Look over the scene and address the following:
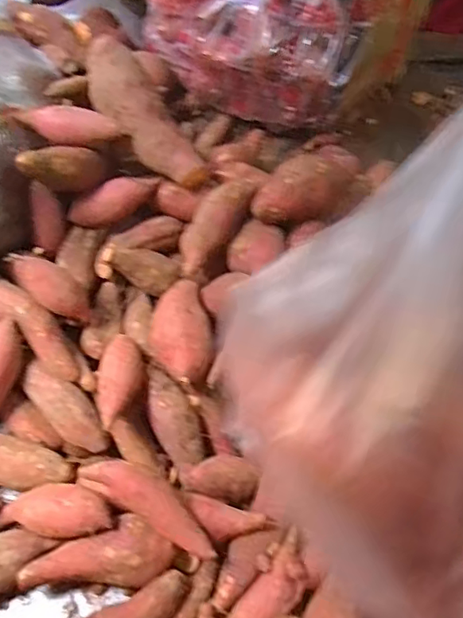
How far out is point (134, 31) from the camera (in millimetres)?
1182

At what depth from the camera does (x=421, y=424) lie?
0.858ft

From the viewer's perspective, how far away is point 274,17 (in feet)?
2.945

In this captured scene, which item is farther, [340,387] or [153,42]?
[153,42]

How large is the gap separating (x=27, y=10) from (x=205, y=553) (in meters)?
0.878

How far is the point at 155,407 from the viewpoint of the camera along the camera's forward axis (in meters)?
0.658

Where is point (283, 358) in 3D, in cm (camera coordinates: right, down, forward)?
(2.7, 2.6, 29.8)

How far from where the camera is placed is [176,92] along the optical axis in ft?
3.589

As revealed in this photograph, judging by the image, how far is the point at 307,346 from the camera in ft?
0.964

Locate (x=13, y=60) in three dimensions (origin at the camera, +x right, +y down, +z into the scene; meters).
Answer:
(-0.316, -0.360, 0.827)

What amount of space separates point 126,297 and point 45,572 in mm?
354

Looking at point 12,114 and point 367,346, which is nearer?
point 367,346

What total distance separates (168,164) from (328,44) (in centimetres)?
36.4

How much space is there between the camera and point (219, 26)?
3.056ft

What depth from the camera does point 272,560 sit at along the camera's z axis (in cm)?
58.0

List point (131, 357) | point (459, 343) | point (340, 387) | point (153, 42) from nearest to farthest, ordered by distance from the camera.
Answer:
point (459, 343), point (340, 387), point (131, 357), point (153, 42)

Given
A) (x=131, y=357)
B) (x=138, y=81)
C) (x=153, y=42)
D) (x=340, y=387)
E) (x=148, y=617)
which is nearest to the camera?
(x=340, y=387)

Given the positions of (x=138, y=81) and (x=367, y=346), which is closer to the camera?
(x=367, y=346)

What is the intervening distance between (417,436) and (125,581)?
418mm

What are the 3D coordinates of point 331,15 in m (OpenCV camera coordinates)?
(0.155, -0.456, 0.887)

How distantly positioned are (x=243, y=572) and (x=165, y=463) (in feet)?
0.486

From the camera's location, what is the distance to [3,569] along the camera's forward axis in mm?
574

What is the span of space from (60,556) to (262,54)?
778 millimetres
